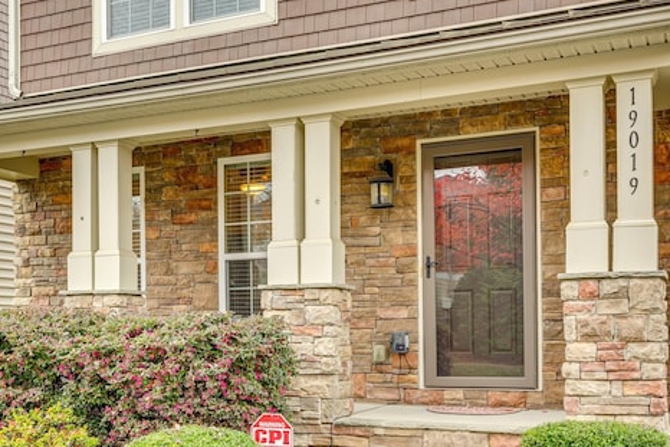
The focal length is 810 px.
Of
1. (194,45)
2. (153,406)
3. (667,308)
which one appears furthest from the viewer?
(194,45)

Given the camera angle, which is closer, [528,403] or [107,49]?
[528,403]

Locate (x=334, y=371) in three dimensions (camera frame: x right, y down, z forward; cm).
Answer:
(-1, 106, 584)

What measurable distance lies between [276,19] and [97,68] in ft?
6.47

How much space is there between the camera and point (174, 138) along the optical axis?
697 centimetres

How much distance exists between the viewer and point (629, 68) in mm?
5291

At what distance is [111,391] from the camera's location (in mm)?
5371

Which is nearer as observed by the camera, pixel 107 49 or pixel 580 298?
pixel 580 298

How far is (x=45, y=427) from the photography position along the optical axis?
4.98m

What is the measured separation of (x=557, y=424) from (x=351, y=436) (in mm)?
1629

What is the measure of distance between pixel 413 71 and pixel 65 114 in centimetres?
303

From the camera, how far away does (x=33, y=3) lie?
320 inches

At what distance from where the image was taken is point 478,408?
20.6 feet

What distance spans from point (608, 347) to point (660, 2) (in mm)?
2137

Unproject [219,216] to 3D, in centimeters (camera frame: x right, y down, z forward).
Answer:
(-110, -7, 764)

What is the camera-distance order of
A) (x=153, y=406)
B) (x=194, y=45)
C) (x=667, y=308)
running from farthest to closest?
1. (x=194, y=45)
2. (x=667, y=308)
3. (x=153, y=406)

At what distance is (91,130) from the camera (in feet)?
22.7

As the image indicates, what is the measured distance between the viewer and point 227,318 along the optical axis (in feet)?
18.2

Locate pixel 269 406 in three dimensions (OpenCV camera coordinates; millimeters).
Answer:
(-442, 1231, 5457)

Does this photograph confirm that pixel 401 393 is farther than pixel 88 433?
Yes

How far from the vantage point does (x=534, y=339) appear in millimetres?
6357

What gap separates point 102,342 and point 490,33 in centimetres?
328

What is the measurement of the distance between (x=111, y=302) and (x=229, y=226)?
1.40 meters
